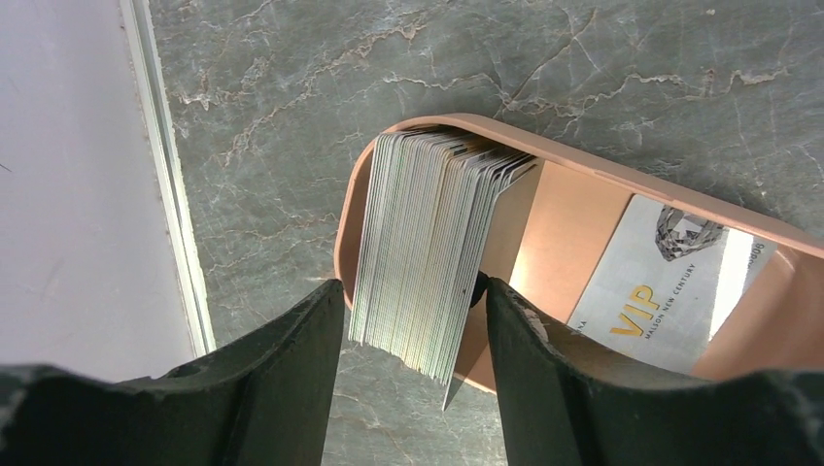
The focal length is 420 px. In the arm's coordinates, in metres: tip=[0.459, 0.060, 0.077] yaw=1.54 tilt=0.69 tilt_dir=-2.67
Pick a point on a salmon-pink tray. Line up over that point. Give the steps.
Salmon-pink tray: pixel (583, 168)
Going straight down, the gripper lands at: (414, 285)
Error right in the image ≈ 0.053 m
Error up in the image ≈ 0.041 m
Image right, in the arm's axes = (cos(yaw), sin(yaw)) = (cos(1.54), sin(1.54)) = (0.031, 1.000)
Image up, in the arm's axes = (-sin(yaw), cos(yaw)) = (-1.000, 0.031)
Move = error right × image right + error up × image up = 0.053 × (0.031, 1.000) + 0.041 × (-1.000, 0.031) = (-0.039, 0.054) m
New position = tip + move = (0.459, 0.060) + (-0.039, 0.054) = (0.420, 0.114) m
Distance to move = √((-0.039)² + 0.054²) = 0.067 m
Lined up before moving (within 0.02 m)? 0.067 ≥ 0.02, so no
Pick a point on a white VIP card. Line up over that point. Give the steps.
White VIP card: pixel (661, 282)
Going straight down, the gripper lands at: (414, 285)
Error right in the image ≈ 0.088 m
Error up in the image ≈ -0.009 m
Image right, in the arm's axes = (cos(yaw), sin(yaw)) = (cos(1.54), sin(1.54)) = (0.031, 1.000)
Image up, in the arm's axes = (-sin(yaw), cos(yaw)) = (-1.000, 0.031)
Move = error right × image right + error up × image up = 0.088 × (0.031, 1.000) + (-0.009) × (-1.000, 0.031) = (0.012, 0.088) m
New position = tip + move = (0.459, 0.060) + (0.012, 0.088) = (0.471, 0.148) m
Distance to move = √(0.012² + 0.088²) = 0.089 m
Lined up before moving (within 0.02 m)? 0.089 ≥ 0.02, so no
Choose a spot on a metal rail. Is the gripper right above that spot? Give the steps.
Metal rail: pixel (166, 194)
Going straight down, the gripper lands at: (414, 285)
Error right in the image ≈ -0.212 m
Error up in the image ≈ 0.004 m
Image right, in the arm's axes = (cos(yaw), sin(yaw)) = (cos(1.54), sin(1.54)) = (0.031, 1.000)
Image up, in the arm's axes = (-sin(yaw), cos(yaw)) = (-1.000, 0.031)
Move = error right × image right + error up × image up = -0.212 × (0.031, 1.000) + 0.004 × (-1.000, 0.031) = (-0.011, -0.212) m
New position = tip + move = (0.459, 0.060) + (-0.011, -0.212) = (0.448, -0.152) m
Distance to move = √((-0.011)² + (-0.212)²) = 0.212 m
Lined up (within 0.02 m)? 0.212 ≥ 0.02, so no
